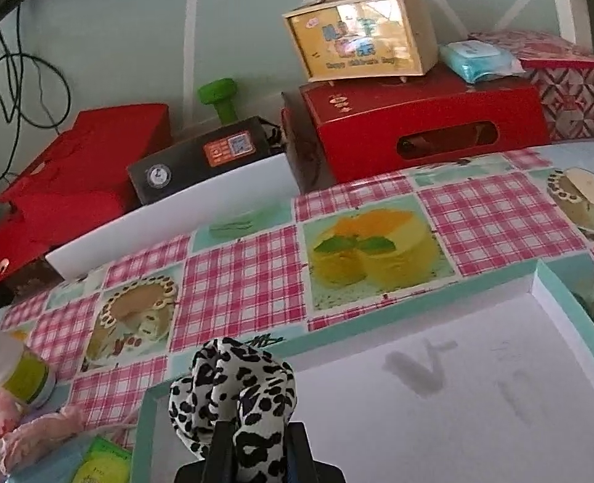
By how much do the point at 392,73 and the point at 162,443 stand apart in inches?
21.75

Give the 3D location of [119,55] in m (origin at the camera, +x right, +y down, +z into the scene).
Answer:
(-0.324, -0.389, 0.627)

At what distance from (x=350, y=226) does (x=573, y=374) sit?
23.1cm

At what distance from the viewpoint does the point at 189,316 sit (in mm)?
330

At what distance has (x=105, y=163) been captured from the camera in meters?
0.514

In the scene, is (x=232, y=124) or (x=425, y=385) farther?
(x=232, y=124)

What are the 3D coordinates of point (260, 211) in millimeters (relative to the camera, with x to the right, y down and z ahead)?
(-40, -34, 424)

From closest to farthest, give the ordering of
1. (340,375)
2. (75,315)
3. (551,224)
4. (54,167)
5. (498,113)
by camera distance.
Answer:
1. (340,375)
2. (551,224)
3. (75,315)
4. (498,113)
5. (54,167)

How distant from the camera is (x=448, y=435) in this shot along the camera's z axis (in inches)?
7.10

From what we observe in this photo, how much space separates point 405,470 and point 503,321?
0.394 feet

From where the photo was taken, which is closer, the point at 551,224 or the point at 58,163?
the point at 551,224

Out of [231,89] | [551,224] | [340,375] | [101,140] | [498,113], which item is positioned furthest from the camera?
[231,89]

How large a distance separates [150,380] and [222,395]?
0.213m

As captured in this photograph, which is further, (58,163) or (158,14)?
(158,14)

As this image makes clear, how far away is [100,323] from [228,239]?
17.1cm

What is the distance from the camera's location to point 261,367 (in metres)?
0.117

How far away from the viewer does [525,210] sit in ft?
1.004

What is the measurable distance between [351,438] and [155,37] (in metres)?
0.727

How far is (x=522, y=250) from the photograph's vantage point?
26.9cm

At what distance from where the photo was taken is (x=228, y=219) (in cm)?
43.4

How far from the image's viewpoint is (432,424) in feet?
0.619

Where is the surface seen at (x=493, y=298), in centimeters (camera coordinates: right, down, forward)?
(13.7, 3.2, 23.5)

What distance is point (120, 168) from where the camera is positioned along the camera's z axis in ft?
1.640
